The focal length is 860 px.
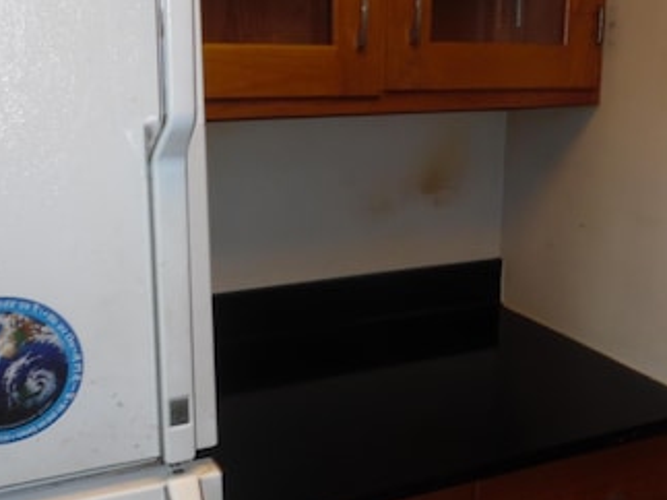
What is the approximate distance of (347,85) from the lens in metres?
1.22

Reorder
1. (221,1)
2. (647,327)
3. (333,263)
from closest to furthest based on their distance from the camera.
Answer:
(221,1) < (647,327) < (333,263)

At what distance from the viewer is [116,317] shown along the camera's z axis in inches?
32.7

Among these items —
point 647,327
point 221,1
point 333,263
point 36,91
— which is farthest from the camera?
point 333,263

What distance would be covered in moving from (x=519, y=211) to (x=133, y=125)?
107cm

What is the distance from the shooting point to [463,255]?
1.77m

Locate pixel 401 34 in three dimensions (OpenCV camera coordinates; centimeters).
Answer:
(10, -31, 124)

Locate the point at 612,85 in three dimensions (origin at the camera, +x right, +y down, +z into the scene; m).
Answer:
(0.47, -0.28, 1.41)

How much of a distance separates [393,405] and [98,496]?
1.97 feet

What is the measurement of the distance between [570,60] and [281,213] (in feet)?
1.90

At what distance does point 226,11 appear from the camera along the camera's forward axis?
1.19 meters

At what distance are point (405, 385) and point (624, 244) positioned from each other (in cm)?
44

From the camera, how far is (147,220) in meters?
0.82

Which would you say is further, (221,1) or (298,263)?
(298,263)

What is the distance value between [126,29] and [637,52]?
89 cm

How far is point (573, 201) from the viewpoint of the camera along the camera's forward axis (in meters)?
1.54

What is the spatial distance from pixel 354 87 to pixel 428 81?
0.41 feet

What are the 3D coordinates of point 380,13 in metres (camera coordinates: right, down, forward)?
(0.07, -0.34, 1.22)

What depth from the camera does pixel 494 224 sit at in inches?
70.0

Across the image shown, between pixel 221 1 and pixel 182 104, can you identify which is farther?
pixel 221 1

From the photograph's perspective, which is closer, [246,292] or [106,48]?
[106,48]

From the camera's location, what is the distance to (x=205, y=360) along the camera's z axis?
0.89 meters

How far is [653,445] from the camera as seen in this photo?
1.30 m
